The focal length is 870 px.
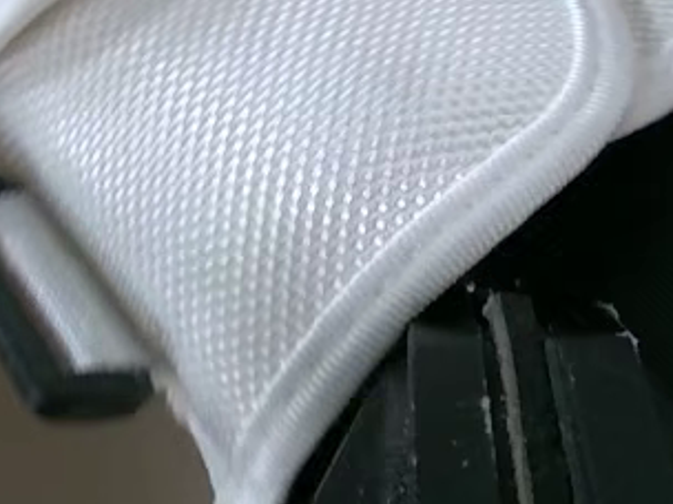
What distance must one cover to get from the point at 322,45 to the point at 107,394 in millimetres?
45

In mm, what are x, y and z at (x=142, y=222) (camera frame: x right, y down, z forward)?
(-22, -4, 99)

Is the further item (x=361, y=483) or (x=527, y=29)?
(x=527, y=29)

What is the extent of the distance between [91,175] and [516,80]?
5.1cm

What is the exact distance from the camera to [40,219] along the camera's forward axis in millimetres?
107

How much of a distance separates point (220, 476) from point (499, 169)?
0.144 feet

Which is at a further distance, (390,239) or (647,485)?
(390,239)

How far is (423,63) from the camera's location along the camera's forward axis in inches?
3.72

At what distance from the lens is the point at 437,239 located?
0.084 metres

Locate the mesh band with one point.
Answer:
(313, 87)

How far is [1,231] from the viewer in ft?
0.348

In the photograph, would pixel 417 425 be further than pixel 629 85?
No

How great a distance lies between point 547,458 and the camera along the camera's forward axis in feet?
0.209

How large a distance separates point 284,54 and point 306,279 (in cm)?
2.8

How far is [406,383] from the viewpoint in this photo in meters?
0.074

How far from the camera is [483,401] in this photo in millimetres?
68

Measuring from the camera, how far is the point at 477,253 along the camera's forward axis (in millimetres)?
86

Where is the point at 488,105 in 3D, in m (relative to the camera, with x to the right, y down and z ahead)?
(0.016, -0.016, 0.091)
